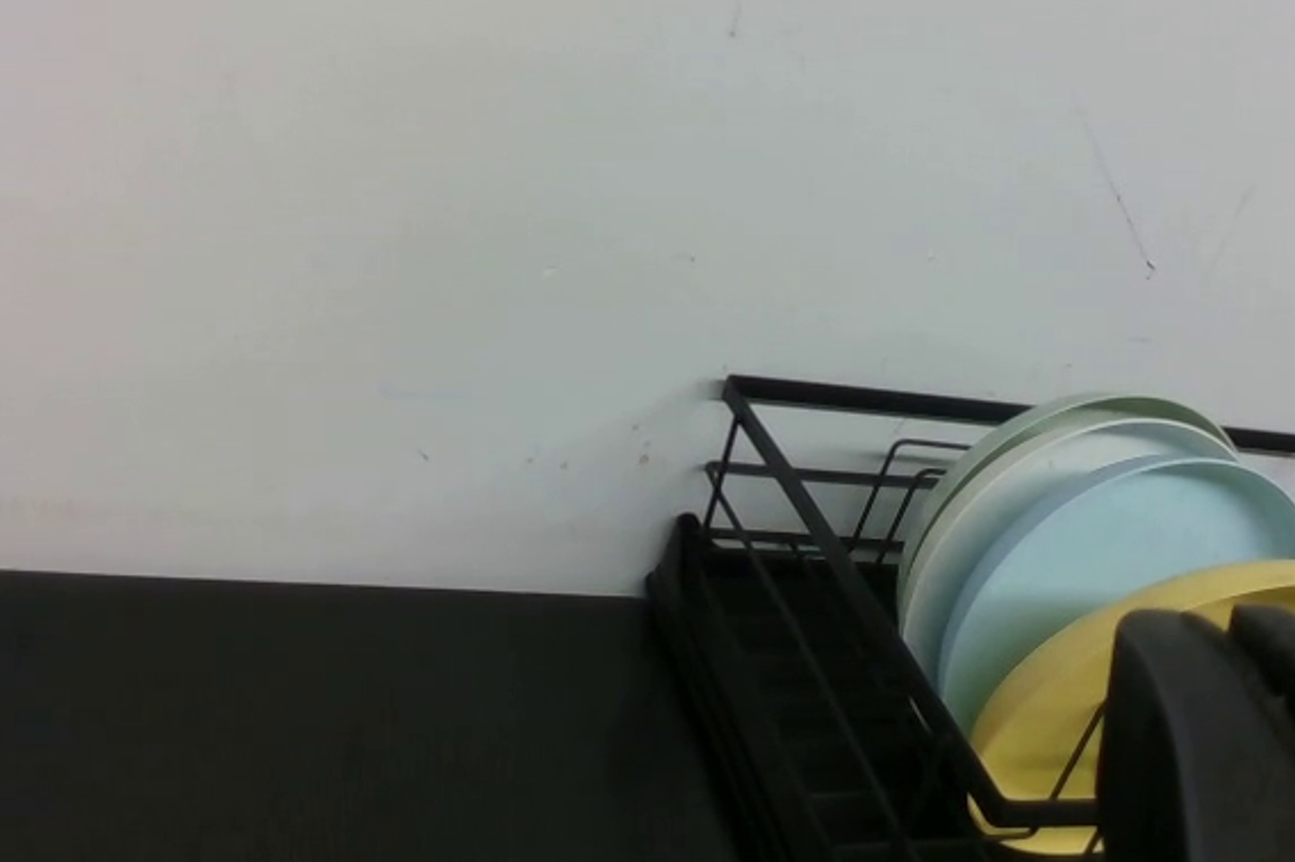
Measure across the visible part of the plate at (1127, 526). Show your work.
Real size ~ 17.1 cm
Opposite edges: (942, 644), (1267, 480)
Apparent size = sqrt((1267 - 942)**2 + (644 - 480)**2) = 364 px
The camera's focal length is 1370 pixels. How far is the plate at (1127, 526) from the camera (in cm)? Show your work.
Distance from the camera = focal length * real size / apparent size = 1370 * 17.1 / 364 = 64.4 cm
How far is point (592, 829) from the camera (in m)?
0.58
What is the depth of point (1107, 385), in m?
0.78
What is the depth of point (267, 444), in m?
0.65
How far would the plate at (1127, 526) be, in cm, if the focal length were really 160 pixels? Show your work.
Distance from the camera = focal length * real size / apparent size = 160 * 17.1 / 364 = 7.5 cm
